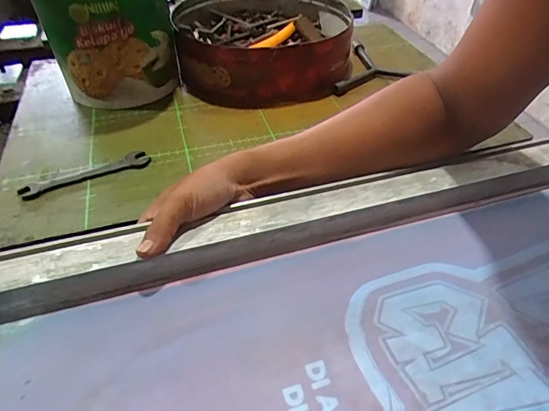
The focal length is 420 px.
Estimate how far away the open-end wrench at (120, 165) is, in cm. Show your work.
Edges: (17, 194), (150, 156)
True size across the view ≈ 14.5 cm
Size in the image = √((150 - 17)² + (194 - 156)²) = 138 px
Distance = focal length × true size / size in the image = 420 × 14.5 / 138 = 44.1 cm
